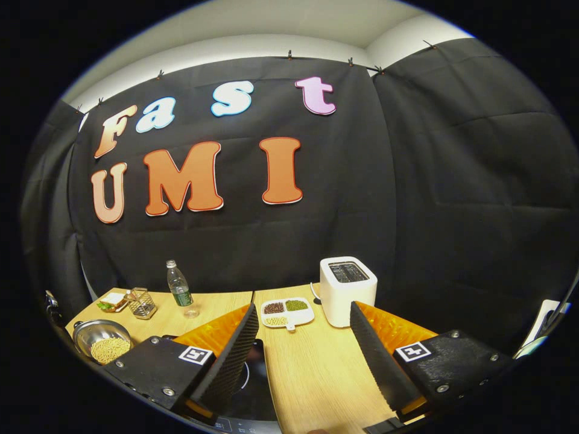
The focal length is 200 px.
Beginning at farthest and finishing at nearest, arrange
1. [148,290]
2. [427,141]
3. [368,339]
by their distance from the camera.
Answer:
[148,290]
[427,141]
[368,339]

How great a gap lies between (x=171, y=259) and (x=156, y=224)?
0.189 metres

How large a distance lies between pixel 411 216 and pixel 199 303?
100.7 cm

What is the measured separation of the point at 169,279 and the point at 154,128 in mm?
758

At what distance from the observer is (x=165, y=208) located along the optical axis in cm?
70.0

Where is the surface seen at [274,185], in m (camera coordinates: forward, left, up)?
(0.773, 0.063, 0.144)

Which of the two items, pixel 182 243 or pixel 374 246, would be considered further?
pixel 374 246

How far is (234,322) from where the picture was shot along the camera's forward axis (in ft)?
0.364

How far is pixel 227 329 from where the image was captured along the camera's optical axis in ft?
0.326

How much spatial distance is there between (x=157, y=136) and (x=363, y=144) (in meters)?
0.982

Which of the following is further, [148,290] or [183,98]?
[148,290]

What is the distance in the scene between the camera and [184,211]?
719 mm

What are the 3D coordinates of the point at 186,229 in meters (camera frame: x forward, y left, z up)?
(0.728, 0.438, -0.056)

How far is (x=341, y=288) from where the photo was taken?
0.397m

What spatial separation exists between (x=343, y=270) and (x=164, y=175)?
802 millimetres

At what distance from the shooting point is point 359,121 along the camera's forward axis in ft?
2.619

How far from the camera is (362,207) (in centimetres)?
84.6

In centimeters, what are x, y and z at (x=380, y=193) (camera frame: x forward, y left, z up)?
(85.2, -44.2, 13.4)

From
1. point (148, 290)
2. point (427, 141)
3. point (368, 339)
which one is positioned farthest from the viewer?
point (148, 290)

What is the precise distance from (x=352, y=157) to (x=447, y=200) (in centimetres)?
48.5

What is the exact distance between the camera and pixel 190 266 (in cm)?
74.5

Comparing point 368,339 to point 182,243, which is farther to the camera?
point 182,243

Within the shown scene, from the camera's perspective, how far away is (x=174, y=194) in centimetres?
70.1
